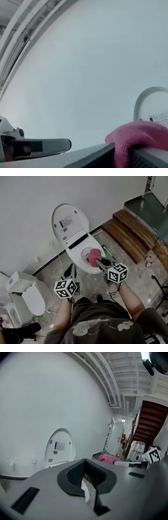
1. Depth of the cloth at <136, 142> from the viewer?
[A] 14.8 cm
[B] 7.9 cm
B
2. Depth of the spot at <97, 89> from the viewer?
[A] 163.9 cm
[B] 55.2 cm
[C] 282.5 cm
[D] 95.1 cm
D
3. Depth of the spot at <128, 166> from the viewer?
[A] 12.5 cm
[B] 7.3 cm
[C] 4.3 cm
B
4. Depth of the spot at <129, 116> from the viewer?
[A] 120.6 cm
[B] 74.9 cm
B
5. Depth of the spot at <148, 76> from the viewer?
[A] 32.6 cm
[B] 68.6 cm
B
